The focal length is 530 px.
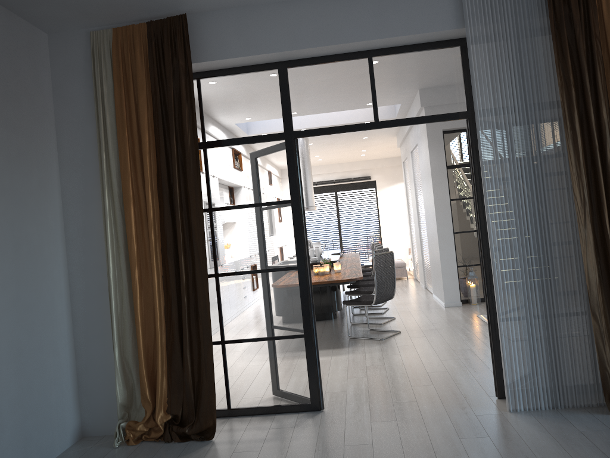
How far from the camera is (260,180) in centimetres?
411

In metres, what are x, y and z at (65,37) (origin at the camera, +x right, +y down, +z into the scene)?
(-1.83, -1.36, 4.05)

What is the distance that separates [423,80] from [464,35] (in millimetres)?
435

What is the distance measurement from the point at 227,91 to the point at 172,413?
2.43 metres

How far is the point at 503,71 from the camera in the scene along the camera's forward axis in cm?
370

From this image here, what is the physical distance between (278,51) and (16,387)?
285 cm

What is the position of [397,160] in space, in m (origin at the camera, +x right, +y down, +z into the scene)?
(2.86, -1.71, 16.38)

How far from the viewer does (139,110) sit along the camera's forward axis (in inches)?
155

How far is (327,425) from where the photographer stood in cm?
372

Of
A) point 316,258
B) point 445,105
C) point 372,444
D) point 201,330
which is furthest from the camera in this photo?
point 316,258

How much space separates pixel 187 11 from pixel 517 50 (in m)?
2.39

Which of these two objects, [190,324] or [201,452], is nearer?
[201,452]

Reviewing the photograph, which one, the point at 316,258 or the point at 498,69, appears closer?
the point at 498,69

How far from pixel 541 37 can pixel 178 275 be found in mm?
3077

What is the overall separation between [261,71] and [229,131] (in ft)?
1.74

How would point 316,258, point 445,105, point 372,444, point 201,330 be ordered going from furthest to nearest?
point 316,258 → point 445,105 → point 201,330 → point 372,444

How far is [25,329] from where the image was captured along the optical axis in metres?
3.44

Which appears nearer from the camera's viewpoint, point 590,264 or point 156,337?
point 590,264

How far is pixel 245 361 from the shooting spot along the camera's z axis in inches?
161

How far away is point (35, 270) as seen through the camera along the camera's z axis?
361 centimetres

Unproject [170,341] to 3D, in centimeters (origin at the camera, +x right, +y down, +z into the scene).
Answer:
(-97, 91, 382)

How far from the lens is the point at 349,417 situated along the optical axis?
151 inches

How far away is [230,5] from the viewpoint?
3869mm
